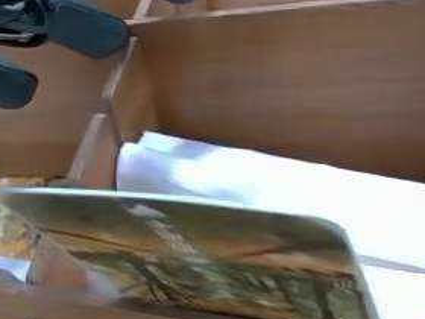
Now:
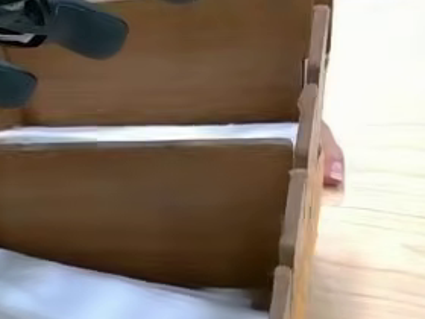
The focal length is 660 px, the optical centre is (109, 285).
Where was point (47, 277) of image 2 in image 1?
[242, 158]
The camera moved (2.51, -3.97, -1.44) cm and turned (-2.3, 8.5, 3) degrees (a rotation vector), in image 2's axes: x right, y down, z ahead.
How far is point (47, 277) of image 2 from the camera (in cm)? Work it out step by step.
Same point in image 1: (242, 158)
Lens distortion: small
With the camera's turn undone = (242, 158) rotated by (2.3, -8.5, -3) degrees = (136, 129)
Parallax in y = 129 - 277 = -148 px
Pixels from centre = 129 - 285 = -156 px
Depth = (focal length * move down - pixels from centre * move ahead) / parallax = (660 * (-3.97) - (-156) * (-1.44)) / (-148) = (-2620.2 - 224.64) / (-148) = -2844.84 / (-148) = 19.2 cm
